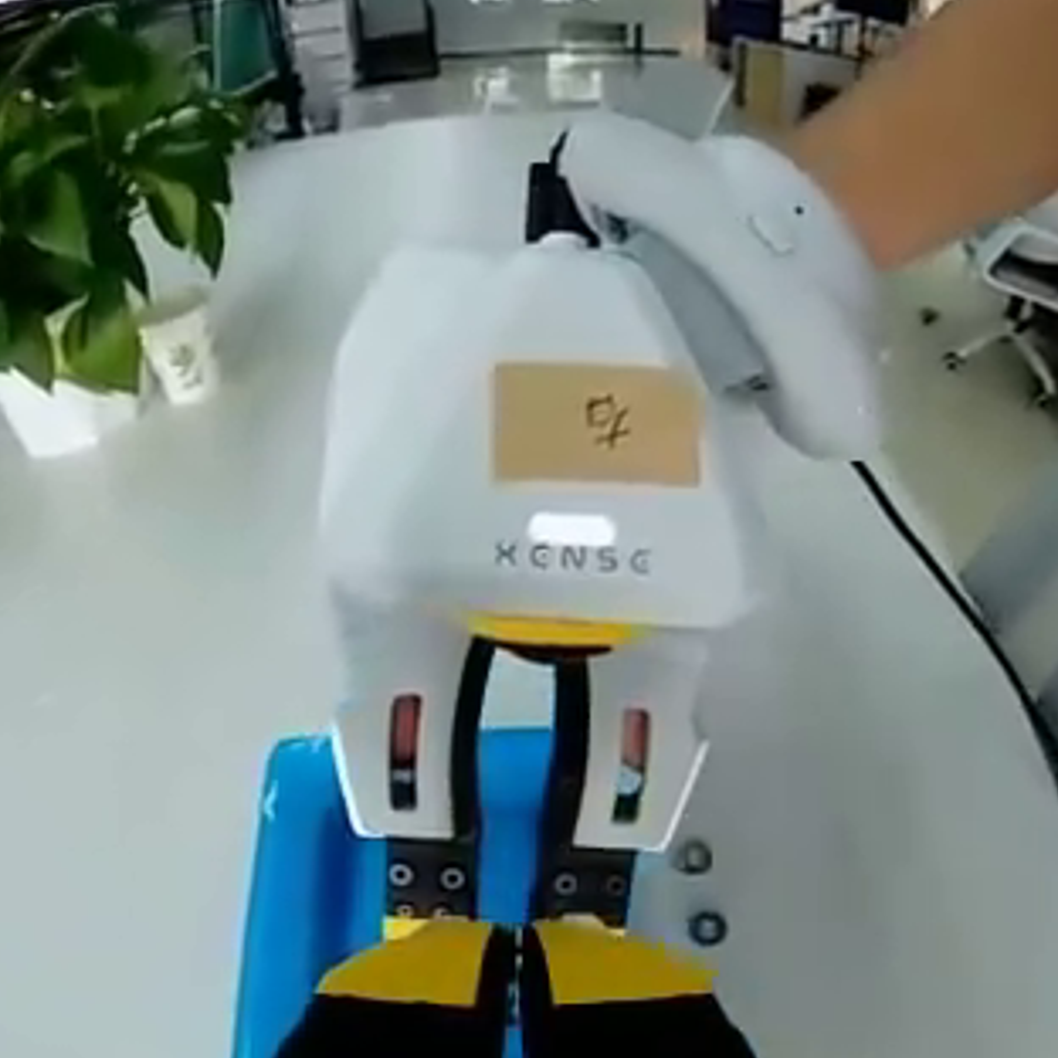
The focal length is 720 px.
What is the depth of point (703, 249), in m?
0.08
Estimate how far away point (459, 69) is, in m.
4.62
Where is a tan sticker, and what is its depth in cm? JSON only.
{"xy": [574, 425], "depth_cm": 8.4}
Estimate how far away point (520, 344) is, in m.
0.09
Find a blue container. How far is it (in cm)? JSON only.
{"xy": [317, 876], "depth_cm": 27.0}
